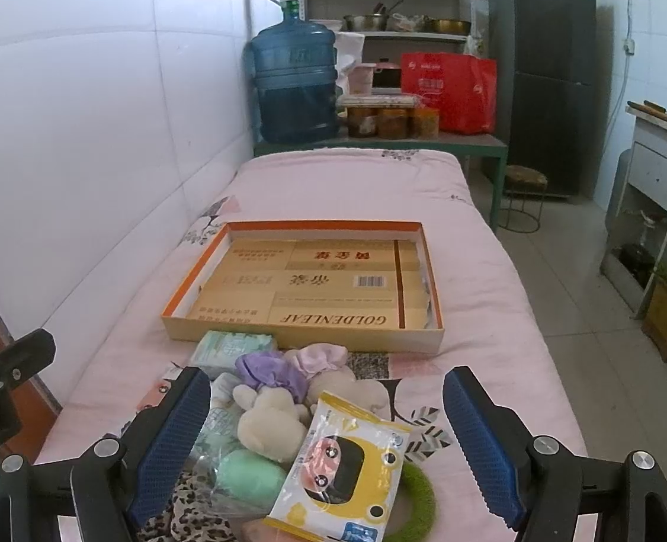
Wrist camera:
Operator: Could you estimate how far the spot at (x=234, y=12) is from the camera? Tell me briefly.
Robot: Relative to the camera, the spot at (x=234, y=12) sits at a depth of 81.5 centimeters.
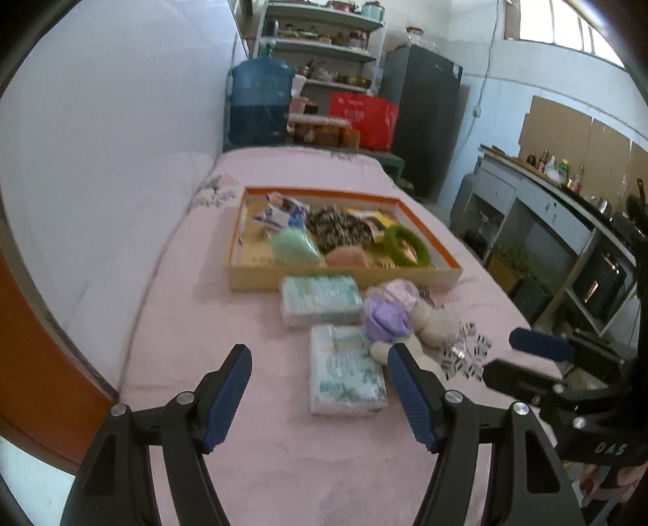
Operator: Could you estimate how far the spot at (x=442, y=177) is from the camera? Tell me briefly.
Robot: Relative to the camera, the spot at (x=442, y=177) sits at a depth of 212.4 centimeters.
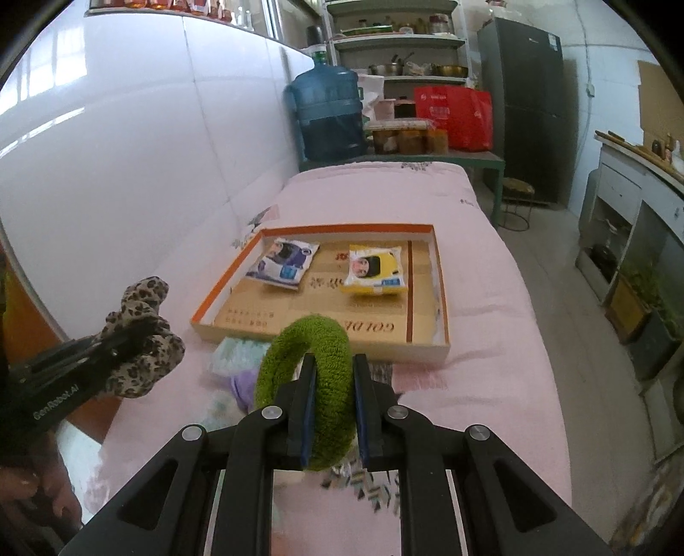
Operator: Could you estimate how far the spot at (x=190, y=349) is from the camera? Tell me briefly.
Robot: Relative to the camera, the spot at (x=190, y=349) sits at a depth of 30.3 centimeters.
